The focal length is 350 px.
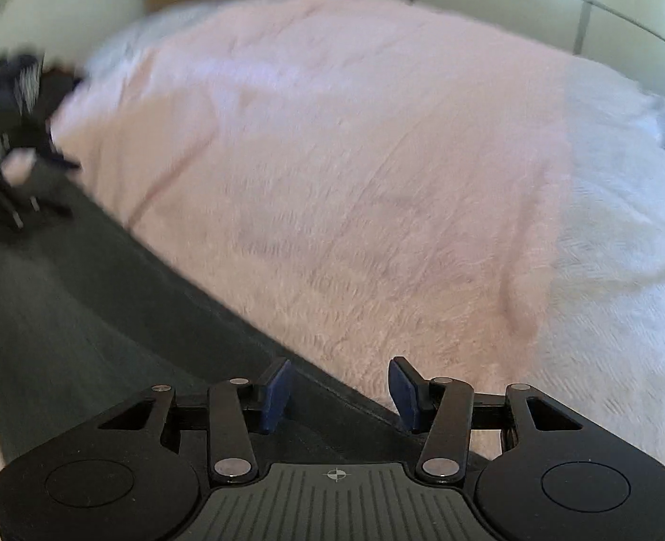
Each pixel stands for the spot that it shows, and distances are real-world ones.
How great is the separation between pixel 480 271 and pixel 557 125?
0.905 feet

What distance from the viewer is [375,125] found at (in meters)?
0.335

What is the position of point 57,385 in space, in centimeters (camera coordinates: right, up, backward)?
(-17.8, -7.3, -16.7)

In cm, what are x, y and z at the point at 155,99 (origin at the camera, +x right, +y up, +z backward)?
(-25.5, 25.0, -42.1)

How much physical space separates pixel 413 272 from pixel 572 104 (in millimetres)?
415

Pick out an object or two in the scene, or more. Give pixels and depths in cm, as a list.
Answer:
- pink bedspread (384, 164): 29.6 cm

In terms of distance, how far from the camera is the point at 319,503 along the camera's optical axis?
0.048 metres

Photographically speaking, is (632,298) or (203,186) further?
(203,186)

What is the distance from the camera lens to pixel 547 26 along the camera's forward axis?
1004mm

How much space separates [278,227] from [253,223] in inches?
0.84

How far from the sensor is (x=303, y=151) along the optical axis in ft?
1.027

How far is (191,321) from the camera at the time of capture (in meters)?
0.205

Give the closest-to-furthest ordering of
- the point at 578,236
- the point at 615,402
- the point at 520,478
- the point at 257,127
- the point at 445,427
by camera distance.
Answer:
the point at 520,478
the point at 445,427
the point at 615,402
the point at 578,236
the point at 257,127

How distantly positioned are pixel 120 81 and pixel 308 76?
37.5cm

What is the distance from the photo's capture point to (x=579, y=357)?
0.595 feet

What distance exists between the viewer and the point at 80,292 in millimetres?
218

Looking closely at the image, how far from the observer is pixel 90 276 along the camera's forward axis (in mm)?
229

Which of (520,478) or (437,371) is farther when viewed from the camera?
(437,371)
